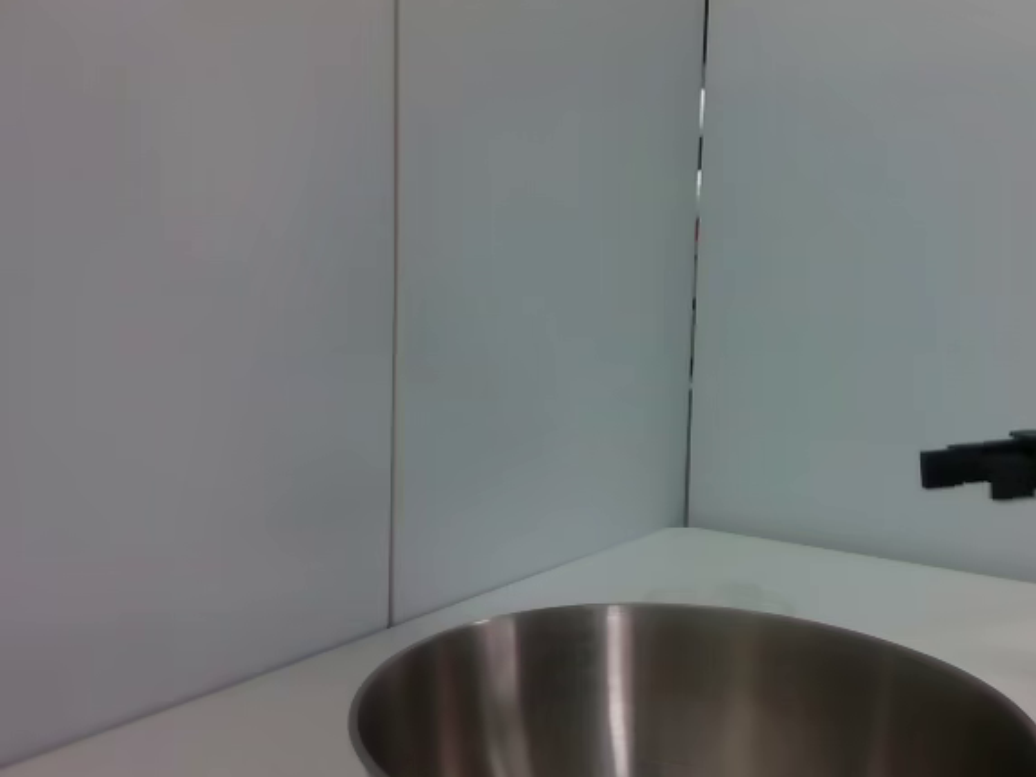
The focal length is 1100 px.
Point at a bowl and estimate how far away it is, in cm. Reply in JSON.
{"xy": [644, 709], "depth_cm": 45.8}
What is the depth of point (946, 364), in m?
0.890
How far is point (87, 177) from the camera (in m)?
0.512
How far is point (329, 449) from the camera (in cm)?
65.0
